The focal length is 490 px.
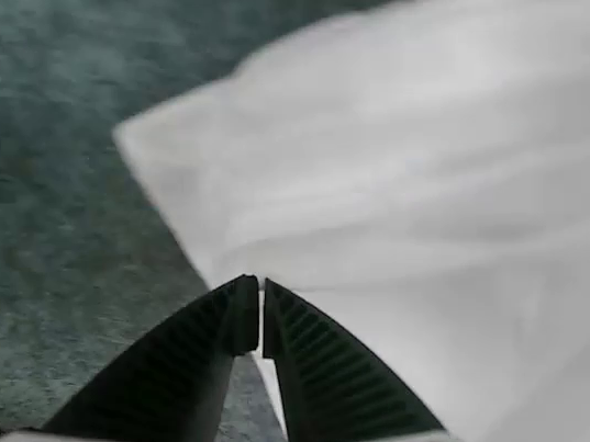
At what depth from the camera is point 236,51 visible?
0.419ft

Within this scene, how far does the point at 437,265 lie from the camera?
16.0 centimetres

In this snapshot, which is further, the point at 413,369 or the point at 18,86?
the point at 413,369

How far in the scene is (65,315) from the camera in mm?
185

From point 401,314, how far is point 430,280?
0.02 m

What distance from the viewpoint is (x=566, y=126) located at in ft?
0.43

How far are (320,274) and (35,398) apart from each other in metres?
0.14

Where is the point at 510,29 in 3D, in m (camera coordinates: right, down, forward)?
(0.052, -0.046, 0.119)

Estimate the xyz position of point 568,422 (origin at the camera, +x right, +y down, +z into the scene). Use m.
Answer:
(0.110, 0.081, 0.202)

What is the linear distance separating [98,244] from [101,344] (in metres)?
0.05

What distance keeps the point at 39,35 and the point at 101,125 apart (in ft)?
0.09

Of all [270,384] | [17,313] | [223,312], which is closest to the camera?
[223,312]

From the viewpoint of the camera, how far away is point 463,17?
0.389ft

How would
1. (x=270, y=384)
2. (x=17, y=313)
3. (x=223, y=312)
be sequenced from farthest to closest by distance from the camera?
(x=270, y=384) > (x=17, y=313) > (x=223, y=312)

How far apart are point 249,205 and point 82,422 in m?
0.09

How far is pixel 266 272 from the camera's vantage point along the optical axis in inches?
6.69

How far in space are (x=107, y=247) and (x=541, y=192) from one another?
0.453 feet

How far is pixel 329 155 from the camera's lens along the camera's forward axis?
143 mm

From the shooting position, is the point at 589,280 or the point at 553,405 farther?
the point at 553,405

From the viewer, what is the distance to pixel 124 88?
5.33 inches

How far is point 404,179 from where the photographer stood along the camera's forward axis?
0.15 meters

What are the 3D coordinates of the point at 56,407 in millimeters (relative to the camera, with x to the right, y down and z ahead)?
(-103, 81, 216)

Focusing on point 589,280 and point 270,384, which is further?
point 270,384
